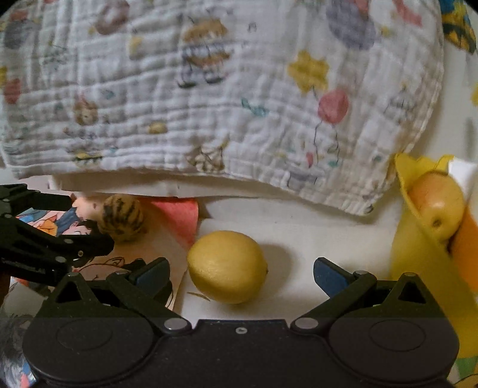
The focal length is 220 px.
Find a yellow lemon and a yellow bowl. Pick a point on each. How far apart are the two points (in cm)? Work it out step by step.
Yellow lemon: pixel (228, 266), depth ≈ 14.9 cm
Yellow bowl: pixel (412, 254), depth ≈ 12.1 cm
Difference in the image plane ≈ 13.0 cm
Depth difference = 14.9 - 12.1 = 2.8 cm
Straight-line distance = √(difference in the image plane² + depth difference²) = √(13.0² + 2.8²) = 13.3 cm
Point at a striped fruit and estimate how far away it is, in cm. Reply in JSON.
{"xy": [122, 217], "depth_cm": 19.6}
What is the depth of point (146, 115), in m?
0.16
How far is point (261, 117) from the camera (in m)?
0.15
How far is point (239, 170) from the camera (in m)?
0.18
